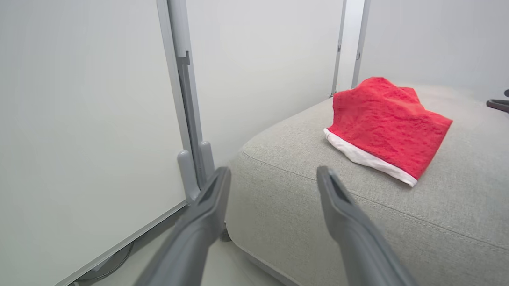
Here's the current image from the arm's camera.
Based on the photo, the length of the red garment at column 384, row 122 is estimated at 18 cm.
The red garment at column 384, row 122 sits 34 cm from the camera.
